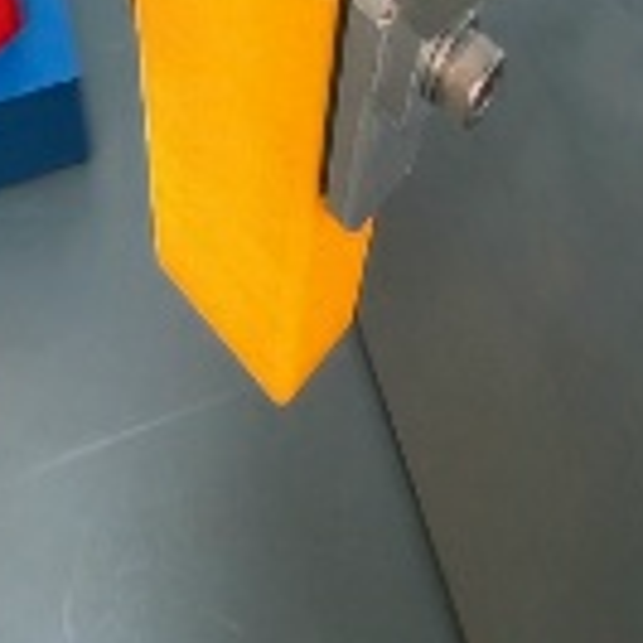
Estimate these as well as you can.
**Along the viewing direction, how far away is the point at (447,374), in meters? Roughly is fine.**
0.34 meters.

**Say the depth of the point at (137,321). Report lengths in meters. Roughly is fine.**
0.37 meters.

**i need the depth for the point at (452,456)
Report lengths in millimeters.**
338 millimeters.

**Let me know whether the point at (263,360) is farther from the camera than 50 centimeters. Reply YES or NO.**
NO.

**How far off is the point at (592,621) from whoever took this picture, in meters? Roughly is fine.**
0.30 meters.

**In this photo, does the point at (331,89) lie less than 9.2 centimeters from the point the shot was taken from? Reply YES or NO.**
NO.

